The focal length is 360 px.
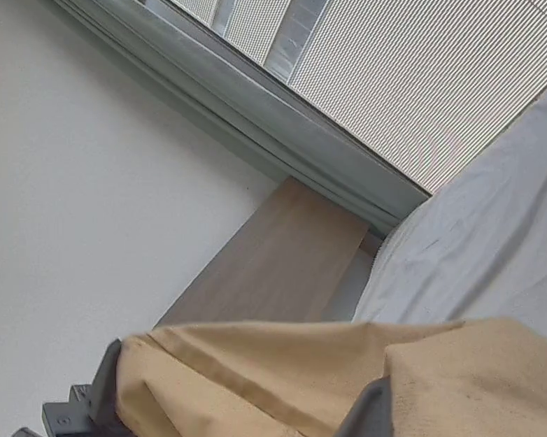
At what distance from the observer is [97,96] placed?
154.4cm

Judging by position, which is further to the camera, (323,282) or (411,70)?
(323,282)

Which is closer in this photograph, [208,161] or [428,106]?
[428,106]

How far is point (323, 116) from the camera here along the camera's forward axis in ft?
4.642

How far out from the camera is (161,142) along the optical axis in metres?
1.520

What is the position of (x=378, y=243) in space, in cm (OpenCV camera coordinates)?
(41.7, 10.6, 143.8)

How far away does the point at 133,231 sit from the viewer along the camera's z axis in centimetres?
128.1

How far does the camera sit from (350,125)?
1.366m

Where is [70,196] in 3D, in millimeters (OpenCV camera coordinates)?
(-721, -64, 1272)

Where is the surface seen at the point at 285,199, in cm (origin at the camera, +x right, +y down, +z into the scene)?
(4.3, -7.3, 143.6)

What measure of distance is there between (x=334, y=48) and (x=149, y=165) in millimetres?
826

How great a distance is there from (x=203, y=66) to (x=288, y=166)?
1.673 ft

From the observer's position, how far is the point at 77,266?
115.3 centimetres

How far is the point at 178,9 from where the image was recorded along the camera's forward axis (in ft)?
5.073

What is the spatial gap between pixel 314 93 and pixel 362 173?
0.379 m

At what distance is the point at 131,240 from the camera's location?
1.256 metres

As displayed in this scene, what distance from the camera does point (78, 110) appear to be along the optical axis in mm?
1477

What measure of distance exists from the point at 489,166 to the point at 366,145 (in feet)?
2.004

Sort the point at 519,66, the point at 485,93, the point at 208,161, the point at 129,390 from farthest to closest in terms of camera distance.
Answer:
the point at 208,161, the point at 485,93, the point at 519,66, the point at 129,390

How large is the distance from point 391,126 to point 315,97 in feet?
1.090

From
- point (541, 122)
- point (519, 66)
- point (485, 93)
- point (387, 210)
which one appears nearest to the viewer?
point (541, 122)

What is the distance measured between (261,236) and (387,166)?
1.811 feet

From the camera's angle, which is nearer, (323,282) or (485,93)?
(485,93)
